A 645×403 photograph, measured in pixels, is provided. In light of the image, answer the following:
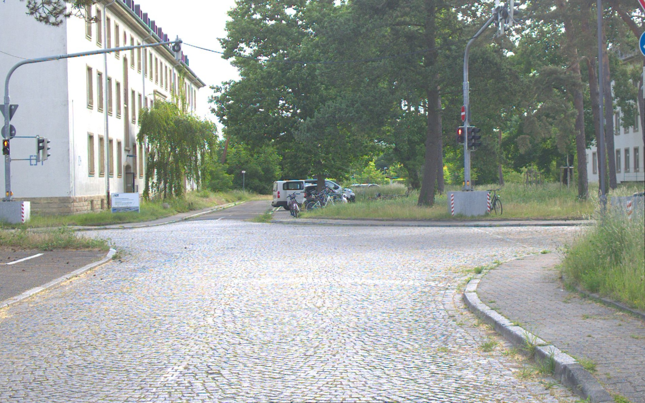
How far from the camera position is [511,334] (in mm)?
11418

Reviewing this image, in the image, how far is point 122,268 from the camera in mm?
21727

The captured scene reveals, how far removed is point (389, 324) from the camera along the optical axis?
12309 mm

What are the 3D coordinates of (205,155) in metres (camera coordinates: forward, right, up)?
(74.60, -7.46, 2.66)

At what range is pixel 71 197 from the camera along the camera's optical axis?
177 feet

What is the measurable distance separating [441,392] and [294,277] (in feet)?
32.5

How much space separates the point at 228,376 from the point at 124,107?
192ft

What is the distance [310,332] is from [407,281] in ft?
20.7

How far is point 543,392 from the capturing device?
28.2ft

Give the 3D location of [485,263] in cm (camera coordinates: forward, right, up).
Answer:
(2169, 312, -123)

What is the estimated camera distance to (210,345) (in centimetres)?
1084

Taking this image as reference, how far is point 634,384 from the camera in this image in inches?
330

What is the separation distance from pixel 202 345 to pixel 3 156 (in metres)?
45.6

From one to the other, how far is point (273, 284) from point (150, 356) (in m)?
6.93

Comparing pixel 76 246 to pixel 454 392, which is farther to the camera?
pixel 76 246

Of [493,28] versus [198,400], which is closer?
[198,400]

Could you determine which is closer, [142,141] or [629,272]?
[629,272]

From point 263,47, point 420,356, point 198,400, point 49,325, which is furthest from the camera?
point 263,47

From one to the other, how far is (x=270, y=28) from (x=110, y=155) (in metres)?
11.4

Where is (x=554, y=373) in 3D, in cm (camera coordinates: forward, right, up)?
(916, 186, -139)

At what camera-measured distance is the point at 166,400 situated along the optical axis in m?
8.16

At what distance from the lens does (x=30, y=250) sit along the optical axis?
2533 cm

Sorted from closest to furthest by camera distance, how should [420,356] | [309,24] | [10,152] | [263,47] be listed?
1. [420,356]
2. [10,152]
3. [309,24]
4. [263,47]
